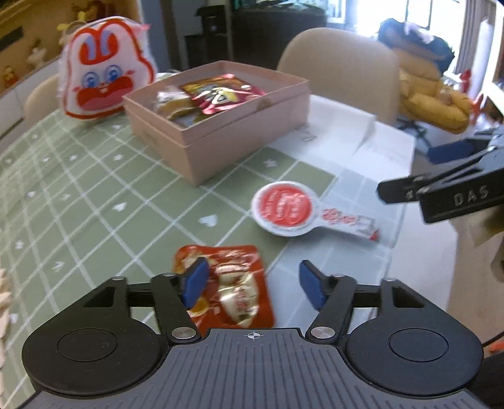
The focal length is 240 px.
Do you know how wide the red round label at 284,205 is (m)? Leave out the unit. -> 0.046
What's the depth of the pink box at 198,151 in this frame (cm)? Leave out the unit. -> 22.0
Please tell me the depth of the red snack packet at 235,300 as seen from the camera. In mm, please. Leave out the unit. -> 150
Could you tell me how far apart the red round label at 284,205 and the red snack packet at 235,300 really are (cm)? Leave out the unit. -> 9.4
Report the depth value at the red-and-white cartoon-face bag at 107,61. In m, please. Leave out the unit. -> 0.316
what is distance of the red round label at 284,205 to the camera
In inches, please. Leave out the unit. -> 8.1
